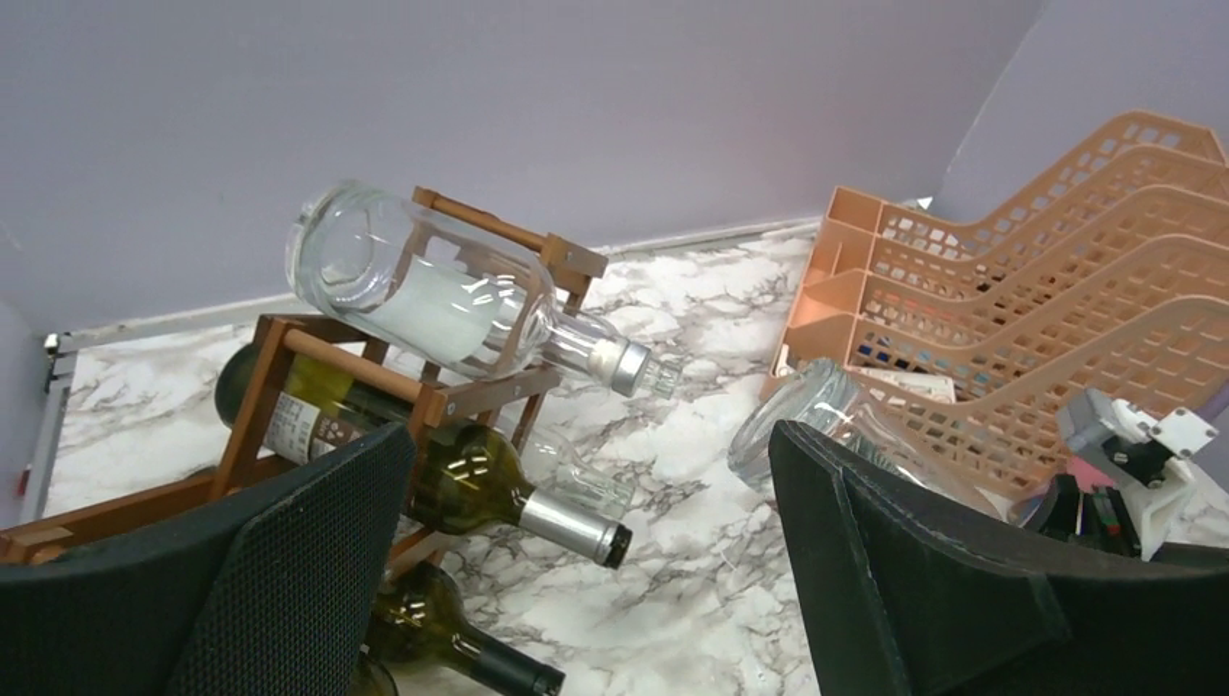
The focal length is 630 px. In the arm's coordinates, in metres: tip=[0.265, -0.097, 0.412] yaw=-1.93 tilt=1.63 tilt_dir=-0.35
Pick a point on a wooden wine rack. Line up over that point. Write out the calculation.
Wooden wine rack: at (292, 334)
Spot straight below the gripper: below the image
Error right in the image ≈ -0.169 m
Error up in the image ≈ 0.179 m
Image right, in the arm's axes = (cos(yaw), sin(yaw)) = (cos(-1.93), sin(-1.93)) = (-0.352, -0.936)
Image up, in the arm's axes = (-sin(yaw), cos(yaw)) = (0.936, -0.352)
Move = error right × image right + error up × image up = -0.169 × (-0.352, -0.936) + 0.179 × (0.936, -0.352) = (0.227, 0.095) m
Goal = tip + move = (0.265, -0.097) + (0.227, 0.095) = (0.492, -0.002) m
Distance to move = √(0.227² + 0.095²) = 0.246 m
Already lined up (within 0.02 m)? 0.246 ≥ 0.02, so no
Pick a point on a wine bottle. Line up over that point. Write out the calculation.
Wine bottle: at (399, 268)
Spot straight below the gripper: below the image
Error right in the image ≈ -0.119 m
Error up in the image ≈ 0.240 m
Image right, in the arm's axes = (cos(yaw), sin(yaw)) = (cos(-1.93), sin(-1.93)) = (-0.352, -0.936)
Image up, in the arm's axes = (-sin(yaw), cos(yaw)) = (0.936, -0.352)
Move = error right × image right + error up × image up = -0.119 × (-0.352, -0.936) + 0.240 × (0.936, -0.352) = (0.267, 0.027) m
Goal = tip + move = (0.265, -0.097) + (0.267, 0.027) = (0.532, -0.070) m
Distance to move = √(0.267² + 0.027²) = 0.268 m
Already lined up (within 0.02 m)? 0.268 ≥ 0.02, so no
